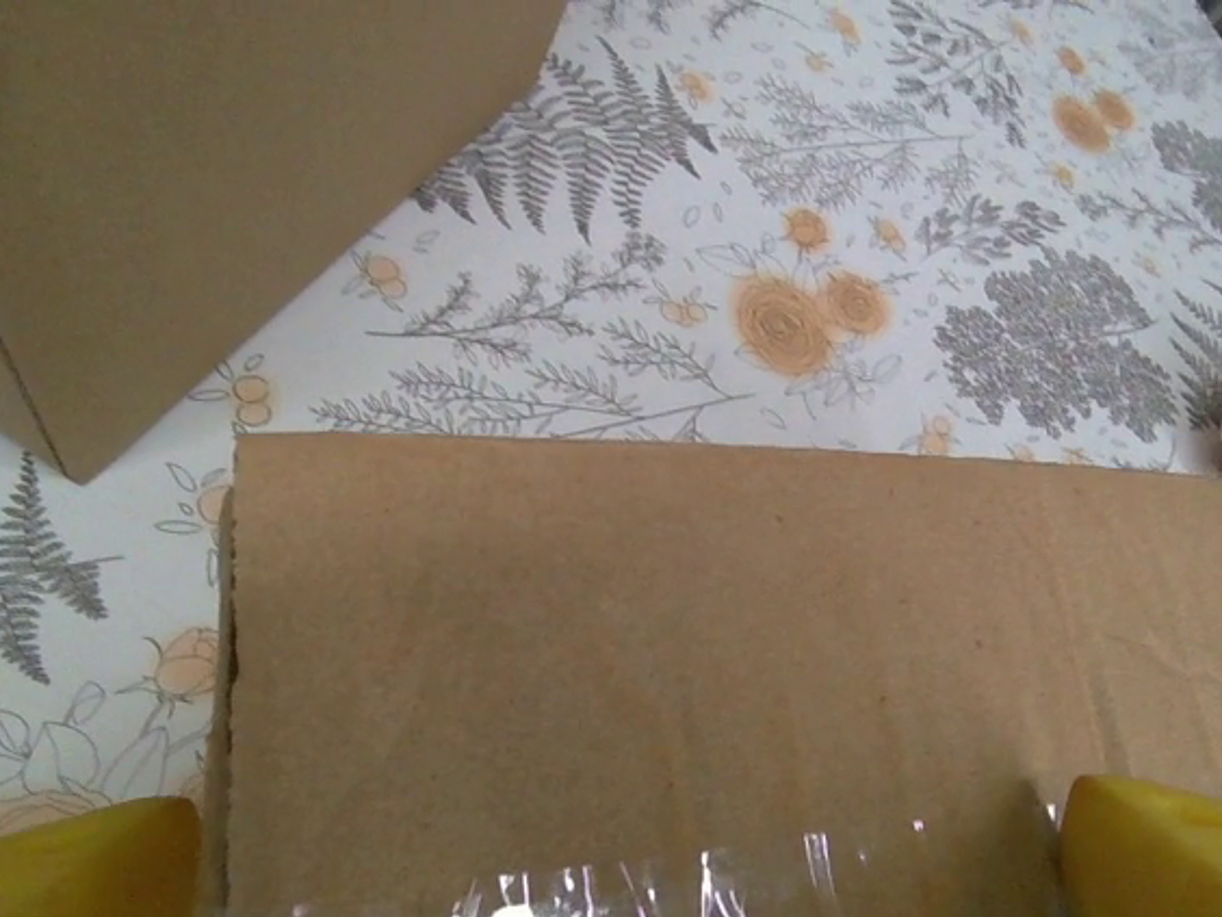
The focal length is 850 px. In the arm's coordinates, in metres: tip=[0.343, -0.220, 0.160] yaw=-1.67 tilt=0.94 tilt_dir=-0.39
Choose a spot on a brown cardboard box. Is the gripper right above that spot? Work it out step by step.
Brown cardboard box: at (141, 172)
Where the gripper would land: (626, 830)
Gap right in the picture ≈ -0.077 m
Gap up in the picture ≈ 0.117 m
Picture right, in the arm's axes = (cos(yaw), sin(yaw)) = (cos(-1.67), sin(-1.67)) = (-0.099, -0.995)
Picture up, in the arm's axes = (-sin(yaw), cos(yaw)) = (0.995, -0.099)
Move = gap right × picture right + gap up × picture up = -0.077 × (-0.099, -0.995) + 0.117 × (0.995, -0.099) = (0.124, 0.065) m
New position = tip + move = (0.343, -0.220) + (0.124, 0.065) = (0.467, -0.155) m
Distance to move = √(0.124² + 0.065²) = 0.140 m
Lined up (within 0.02 m)? 0.140 ≥ 0.02, so no
